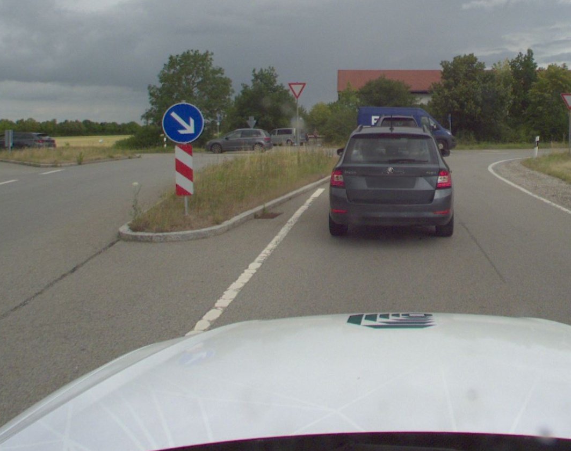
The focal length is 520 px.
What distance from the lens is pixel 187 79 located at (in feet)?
150

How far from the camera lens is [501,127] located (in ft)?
151

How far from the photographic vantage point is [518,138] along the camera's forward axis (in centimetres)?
4267

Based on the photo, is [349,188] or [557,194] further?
[557,194]

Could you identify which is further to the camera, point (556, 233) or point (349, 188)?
point (556, 233)

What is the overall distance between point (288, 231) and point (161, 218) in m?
1.83

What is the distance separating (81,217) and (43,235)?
145 centimetres

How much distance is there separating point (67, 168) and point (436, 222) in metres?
17.0

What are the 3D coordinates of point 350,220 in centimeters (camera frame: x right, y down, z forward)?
(81, -6, 637)

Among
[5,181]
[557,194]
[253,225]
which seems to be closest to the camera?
[253,225]

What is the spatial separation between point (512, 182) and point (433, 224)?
7745 mm

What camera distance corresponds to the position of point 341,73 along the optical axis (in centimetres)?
6960

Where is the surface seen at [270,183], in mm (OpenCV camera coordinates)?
(-253, -887, 11222)

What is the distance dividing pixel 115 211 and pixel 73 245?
2.67 meters

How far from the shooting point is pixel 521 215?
818 centimetres

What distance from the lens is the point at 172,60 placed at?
45231mm

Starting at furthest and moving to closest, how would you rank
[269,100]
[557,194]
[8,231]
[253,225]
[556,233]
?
[269,100] → [557,194] → [8,231] → [253,225] → [556,233]

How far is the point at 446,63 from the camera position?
43936 millimetres

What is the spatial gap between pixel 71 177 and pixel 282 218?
10451 mm

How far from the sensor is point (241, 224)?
810cm

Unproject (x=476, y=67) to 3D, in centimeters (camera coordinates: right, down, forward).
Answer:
(1699, -1360, 4283)

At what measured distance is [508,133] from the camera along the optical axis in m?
45.9

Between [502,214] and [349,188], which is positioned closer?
[349,188]
